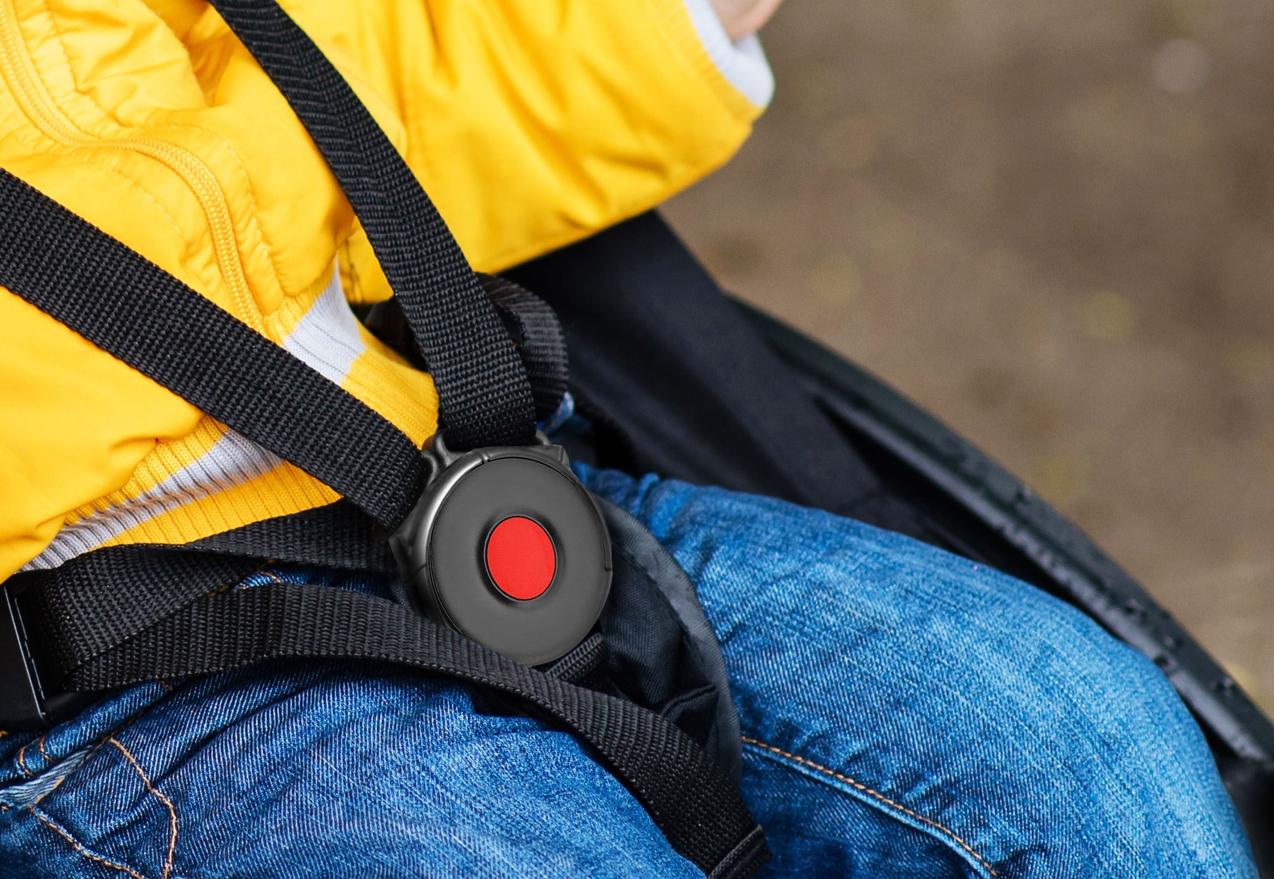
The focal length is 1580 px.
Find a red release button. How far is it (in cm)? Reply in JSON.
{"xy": [520, 558], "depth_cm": 44.7}
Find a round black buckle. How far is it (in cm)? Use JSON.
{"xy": [507, 550], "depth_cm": 44.4}
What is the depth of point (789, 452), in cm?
59.0
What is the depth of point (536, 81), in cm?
50.6
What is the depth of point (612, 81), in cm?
50.1
